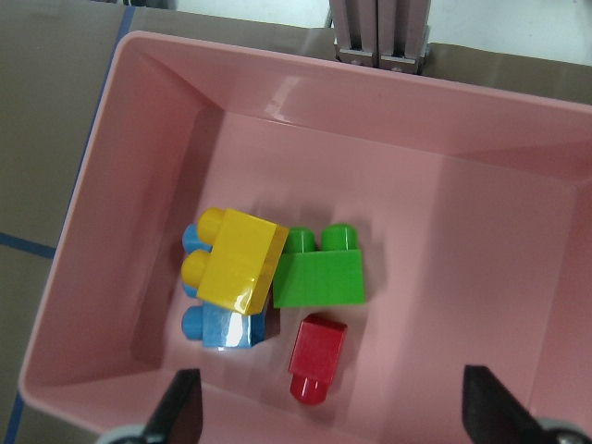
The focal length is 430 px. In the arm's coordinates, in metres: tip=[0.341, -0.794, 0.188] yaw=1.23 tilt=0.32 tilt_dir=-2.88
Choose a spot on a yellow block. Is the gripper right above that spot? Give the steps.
Yellow block: pixel (231, 277)
Going straight down, the gripper lands at: (357, 331)
Offset right in the image ≈ -0.075 m
Offset up in the image ≈ 0.041 m
Image right, in the arm's axes = (cos(yaw), sin(yaw)) = (cos(1.23), sin(1.23)) = (0.334, 0.942)
Image up, in the arm's axes = (-sin(yaw), cos(yaw)) = (-0.942, 0.334)
Move = offset right × image right + offset up × image up = -0.075 × (0.334, 0.942) + 0.041 × (-0.942, 0.334) = (-0.064, -0.057) m
New position = tip + move = (0.341, -0.794) + (-0.064, -0.057) = (0.277, -0.851) m
Distance to move = √((-0.064)² + (-0.057)²) = 0.086 m
Lined up (within 0.02 m)? 0.086 ≥ 0.02, so no
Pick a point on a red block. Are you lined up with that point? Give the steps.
Red block: pixel (319, 339)
Going straight down, the gripper lands at: (357, 331)
Offset right in the image ≈ -0.025 m
Offset up in the image ≈ -0.002 m
Image right, in the arm's axes = (cos(yaw), sin(yaw)) = (cos(1.23), sin(1.23)) = (0.334, 0.942)
Image up, in the arm's axes = (-sin(yaw), cos(yaw)) = (-0.942, 0.334)
Move = offset right × image right + offset up × image up = -0.025 × (0.334, 0.942) + (-0.002) × (-0.942, 0.334) = (-0.006, -0.024) m
New position = tip + move = (0.341, -0.794) + (-0.006, -0.024) = (0.335, -0.818) m
Distance to move = √((-0.006)² + (-0.024)²) = 0.025 m
Lined up (within 0.02 m)? 0.025 ≥ 0.02, so no
